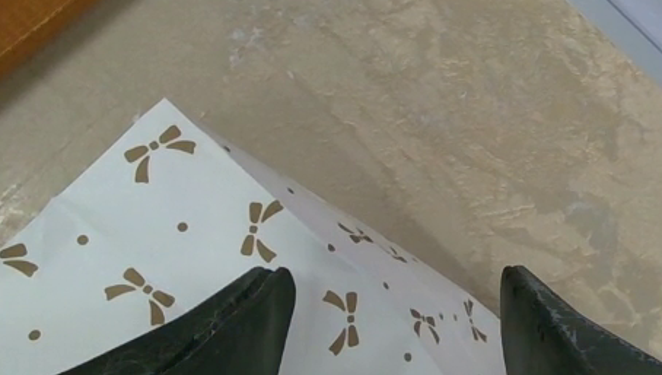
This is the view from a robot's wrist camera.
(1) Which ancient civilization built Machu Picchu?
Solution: The Inca
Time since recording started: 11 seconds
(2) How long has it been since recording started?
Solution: 11 seconds
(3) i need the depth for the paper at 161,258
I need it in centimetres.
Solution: 17.8 cm.
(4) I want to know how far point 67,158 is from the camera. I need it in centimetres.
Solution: 24.6 cm.
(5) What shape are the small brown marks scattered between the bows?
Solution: They are round dots.
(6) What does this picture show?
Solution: A white sheet with brown bows and dots printed on it lies on a mottled beige surface, with two dark gripper fingers at the bottom edge.
